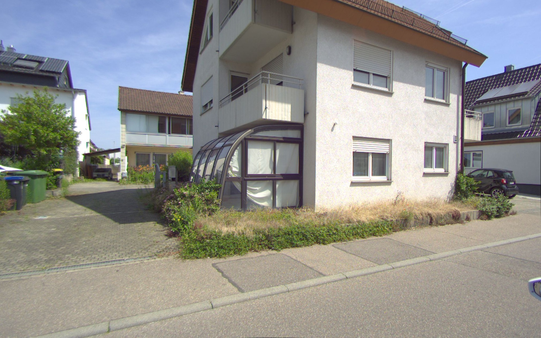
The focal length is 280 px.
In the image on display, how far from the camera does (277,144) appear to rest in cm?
760

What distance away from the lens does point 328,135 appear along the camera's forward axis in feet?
25.0

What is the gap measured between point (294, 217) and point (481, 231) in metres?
4.94

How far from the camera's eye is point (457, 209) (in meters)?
8.54

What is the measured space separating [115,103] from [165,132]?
4.22m

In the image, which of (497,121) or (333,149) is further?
(497,121)

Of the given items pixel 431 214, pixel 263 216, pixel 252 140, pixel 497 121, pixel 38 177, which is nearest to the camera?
pixel 263 216

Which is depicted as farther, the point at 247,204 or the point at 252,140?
the point at 247,204

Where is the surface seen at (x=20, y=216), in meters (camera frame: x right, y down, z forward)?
(-6.21, 1.09, 6.85)

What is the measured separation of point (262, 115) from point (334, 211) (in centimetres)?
295

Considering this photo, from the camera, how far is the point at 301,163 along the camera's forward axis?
786cm

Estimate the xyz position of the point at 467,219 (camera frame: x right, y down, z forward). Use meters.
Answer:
(5.92, 1.41, 8.42)

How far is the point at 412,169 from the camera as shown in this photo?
30.7ft

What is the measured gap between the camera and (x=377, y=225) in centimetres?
669

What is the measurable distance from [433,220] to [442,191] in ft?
9.70

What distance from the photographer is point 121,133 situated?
22.0 meters

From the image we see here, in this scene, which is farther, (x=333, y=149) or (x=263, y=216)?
(x=333, y=149)

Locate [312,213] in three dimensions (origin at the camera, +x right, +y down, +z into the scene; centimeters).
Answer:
(96, 97, 666)

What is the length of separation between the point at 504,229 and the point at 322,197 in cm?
485

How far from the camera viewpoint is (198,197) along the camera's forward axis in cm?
659

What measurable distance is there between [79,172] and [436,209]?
25044 millimetres

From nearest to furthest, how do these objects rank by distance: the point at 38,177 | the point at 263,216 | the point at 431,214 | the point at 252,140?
the point at 263,216 < the point at 252,140 < the point at 431,214 < the point at 38,177

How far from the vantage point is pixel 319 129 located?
748 cm
